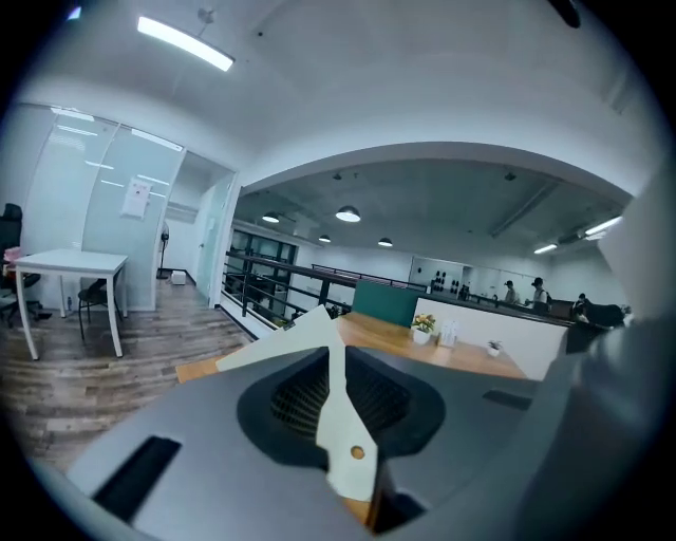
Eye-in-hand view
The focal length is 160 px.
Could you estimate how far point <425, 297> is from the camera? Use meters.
Estimated at 0.870 m.
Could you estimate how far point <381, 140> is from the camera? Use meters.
Estimated at 1.139 m.
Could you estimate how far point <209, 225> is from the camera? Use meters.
Estimated at 2.498 m.
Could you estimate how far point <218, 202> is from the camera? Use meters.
Estimated at 2.399 m.
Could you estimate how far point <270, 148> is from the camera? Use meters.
Estimated at 2.089 m.
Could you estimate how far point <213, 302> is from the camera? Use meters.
Estimated at 2.235 m.
